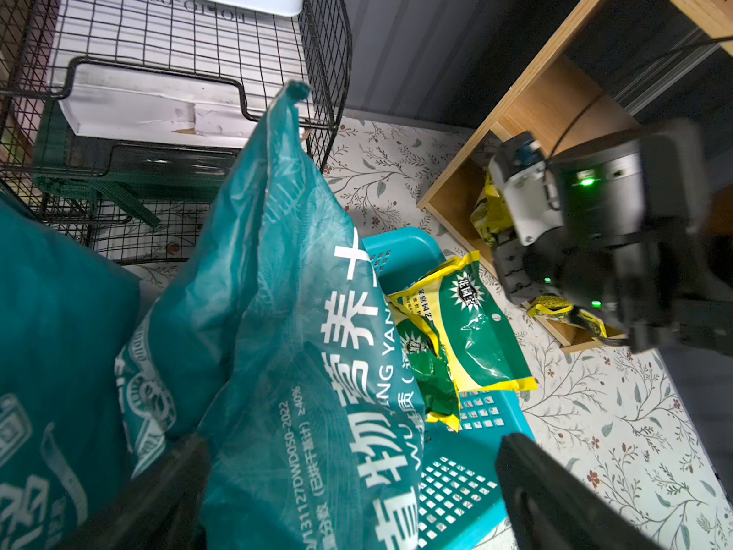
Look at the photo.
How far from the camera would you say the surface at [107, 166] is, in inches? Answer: 8.8 in
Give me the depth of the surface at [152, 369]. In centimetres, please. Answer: 10.9 cm
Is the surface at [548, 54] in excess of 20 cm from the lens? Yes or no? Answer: yes
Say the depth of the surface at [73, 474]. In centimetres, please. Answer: 8.7 cm
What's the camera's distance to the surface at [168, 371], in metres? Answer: 0.109 m
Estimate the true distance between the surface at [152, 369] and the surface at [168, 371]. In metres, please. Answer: 0.006 m
